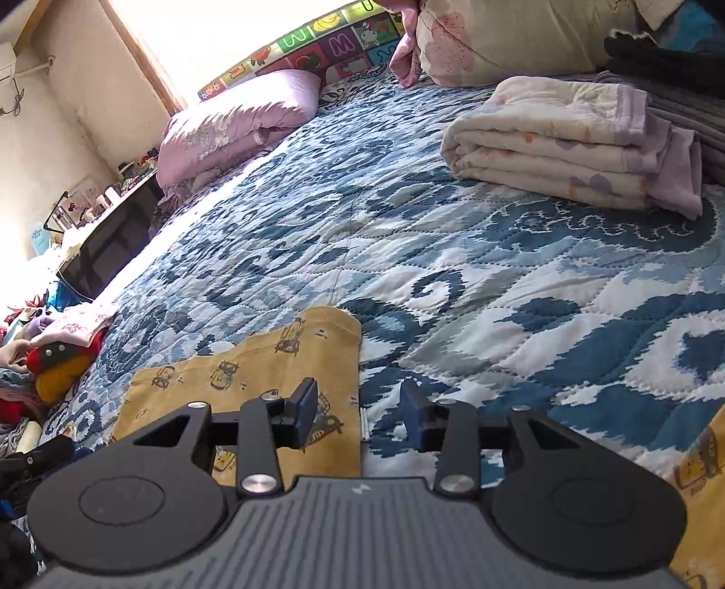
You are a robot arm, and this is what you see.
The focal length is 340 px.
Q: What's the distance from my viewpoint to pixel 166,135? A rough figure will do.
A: approximately 108 centimeters
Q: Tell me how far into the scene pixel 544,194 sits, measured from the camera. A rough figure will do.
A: approximately 25 centimeters
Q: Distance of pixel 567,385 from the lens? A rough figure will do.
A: approximately 14 centimeters
